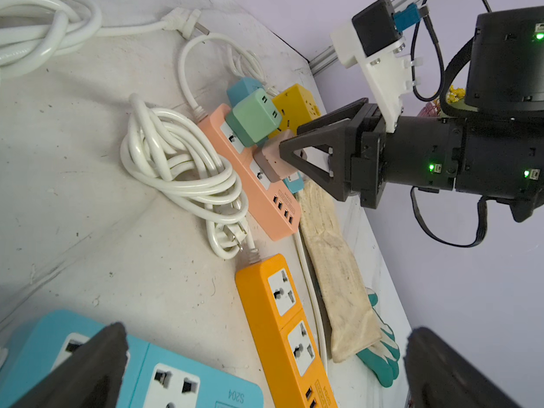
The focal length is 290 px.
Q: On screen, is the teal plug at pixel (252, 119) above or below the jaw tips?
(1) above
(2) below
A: (1)
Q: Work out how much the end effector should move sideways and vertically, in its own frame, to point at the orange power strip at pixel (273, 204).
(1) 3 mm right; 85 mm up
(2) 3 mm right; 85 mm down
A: (2)
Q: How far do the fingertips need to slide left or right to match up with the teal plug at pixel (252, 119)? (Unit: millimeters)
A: 18 mm left.
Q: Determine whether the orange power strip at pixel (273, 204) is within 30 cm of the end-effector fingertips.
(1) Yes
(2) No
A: (1)
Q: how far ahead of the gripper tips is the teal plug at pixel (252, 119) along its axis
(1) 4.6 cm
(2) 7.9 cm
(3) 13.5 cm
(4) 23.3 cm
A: (4)
